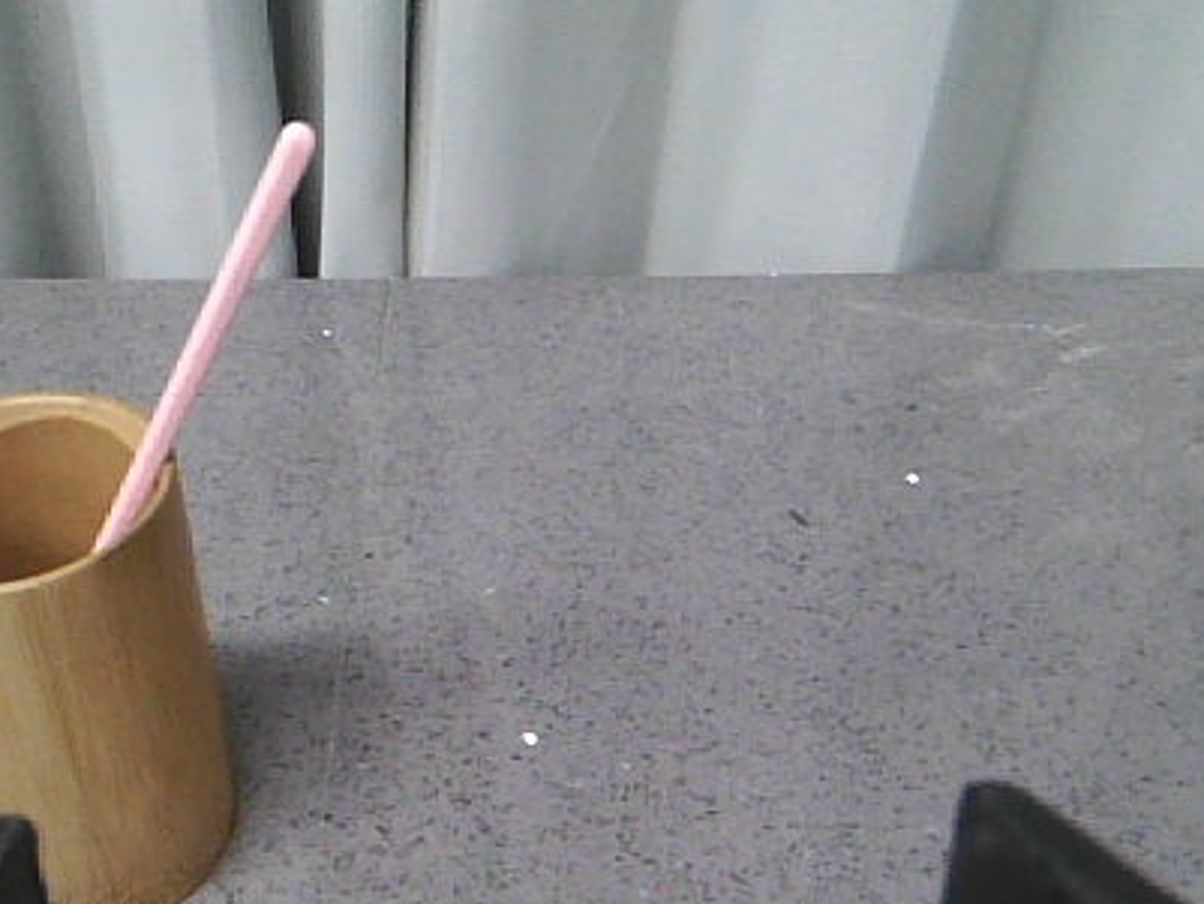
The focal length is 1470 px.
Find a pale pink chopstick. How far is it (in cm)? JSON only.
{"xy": [292, 151], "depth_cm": 32.7}
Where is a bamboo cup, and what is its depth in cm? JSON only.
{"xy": [52, 662], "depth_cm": 34.8}
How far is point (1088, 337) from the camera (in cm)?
66.3
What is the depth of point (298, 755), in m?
0.47
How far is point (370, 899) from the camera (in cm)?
42.2
